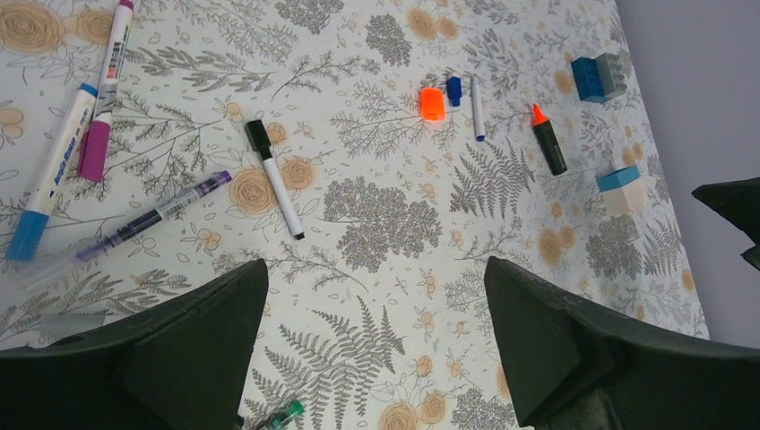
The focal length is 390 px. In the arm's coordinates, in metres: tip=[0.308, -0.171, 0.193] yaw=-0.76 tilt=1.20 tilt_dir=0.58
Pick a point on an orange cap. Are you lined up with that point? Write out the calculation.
Orange cap: at (434, 107)
Spot straight below the gripper: (261, 294)
Error right in the picture: about 0.164 m
Error up in the picture: about 0.204 m
Picture right, in the arm's axes = (cos(yaw), sin(yaw)) = (cos(-0.76), sin(-0.76)) = (0.725, -0.689)
Picture up, in the arm's axes = (-sin(yaw), cos(yaw)) = (0.689, 0.725)
Move = error right * picture right + error up * picture up = 0.164 * (0.725, -0.689) + 0.204 * (0.689, 0.725) = (0.259, 0.035) m
Target = tip + move = (0.308, -0.171) + (0.259, 0.035) = (0.567, -0.136) m
Distance to move = sqrt(0.259^2 + 0.035^2) = 0.261 m
Lined up (within 0.02 m)? 0.261 >= 0.02, so no
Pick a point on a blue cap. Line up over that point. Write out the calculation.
Blue cap: at (32, 223)
Spot straight below the gripper: (261, 294)
Error right in the picture: about -0.143 m
Error up in the picture: about 0.036 m
Picture right, in the arm's axes = (cos(yaw), sin(yaw)) = (cos(-0.76), sin(-0.76)) = (0.725, -0.689)
Picture up, in the arm's axes = (-sin(yaw), cos(yaw)) = (0.689, 0.725)
Move = error right * picture right + error up * picture up = -0.143 * (0.725, -0.689) + 0.036 * (0.689, 0.725) = (-0.079, 0.125) m
Target = tip + move = (0.308, -0.171) + (-0.079, 0.125) = (0.229, -0.046) m
Distance to move = sqrt((-0.079)^2 + 0.125^2) = 0.148 m
Lined up before the move (within 0.02 m)? 0.148 >= 0.02, so no
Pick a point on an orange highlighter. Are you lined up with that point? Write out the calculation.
Orange highlighter: at (542, 125)
Spot straight below the gripper: (261, 294)
Error right in the picture: about 0.342 m
Error up in the picture: about 0.230 m
Picture right, in the arm's axes = (cos(yaw), sin(yaw)) = (cos(-0.76), sin(-0.76)) = (0.725, -0.689)
Picture up, in the arm's axes = (-sin(yaw), cos(yaw)) = (0.689, 0.725)
Move = error right * picture right + error up * picture up = 0.342 * (0.725, -0.689) + 0.230 * (0.689, 0.725) = (0.406, -0.069) m
Target = tip + move = (0.308, -0.171) + (0.406, -0.069) = (0.714, -0.240) m
Distance to move = sqrt(0.406^2 + (-0.069)^2) = 0.412 m
Lined up (within 0.02 m)? 0.412 >= 0.02, so no
